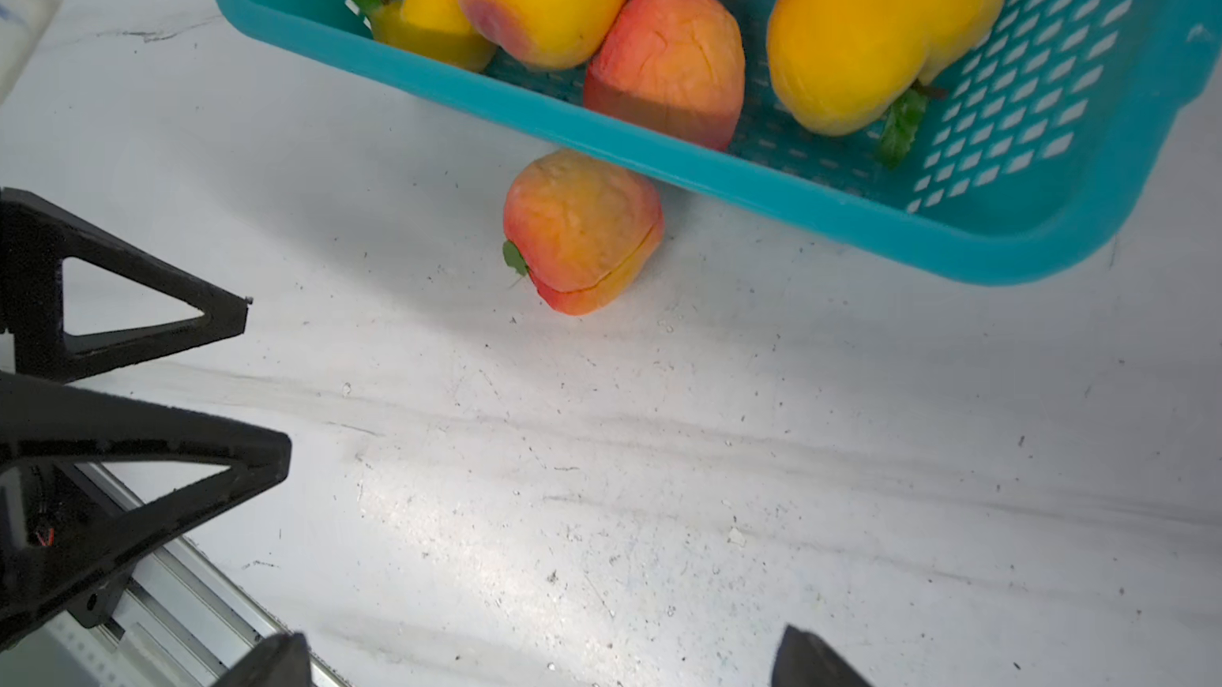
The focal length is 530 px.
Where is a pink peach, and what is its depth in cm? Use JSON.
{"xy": [667, 64], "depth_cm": 22.1}
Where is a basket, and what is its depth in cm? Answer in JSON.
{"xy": [1014, 186], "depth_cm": 17.9}
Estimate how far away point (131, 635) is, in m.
0.344
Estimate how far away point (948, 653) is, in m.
0.235
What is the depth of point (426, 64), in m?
0.208
